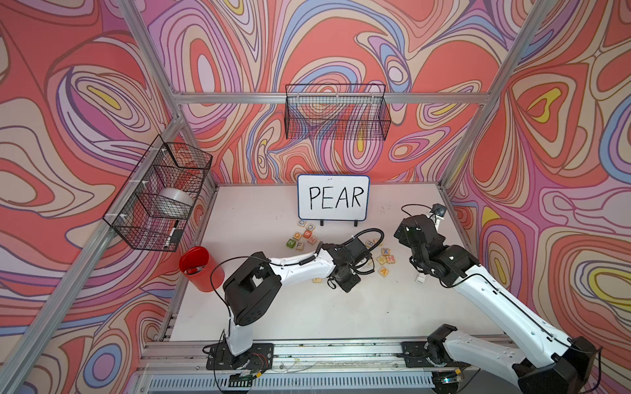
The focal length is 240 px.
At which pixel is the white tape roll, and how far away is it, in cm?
(171, 202), 71.2 cm
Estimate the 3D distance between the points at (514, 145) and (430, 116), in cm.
32.0
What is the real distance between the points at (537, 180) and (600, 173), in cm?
17.2
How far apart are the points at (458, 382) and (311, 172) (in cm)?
97.0
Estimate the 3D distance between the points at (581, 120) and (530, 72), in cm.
25.5
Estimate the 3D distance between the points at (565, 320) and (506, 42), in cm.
86.0
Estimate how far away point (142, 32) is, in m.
0.735
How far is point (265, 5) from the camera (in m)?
0.725
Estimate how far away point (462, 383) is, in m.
0.703
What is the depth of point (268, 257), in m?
0.512
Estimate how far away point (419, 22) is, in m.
0.762
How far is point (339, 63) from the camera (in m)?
0.852
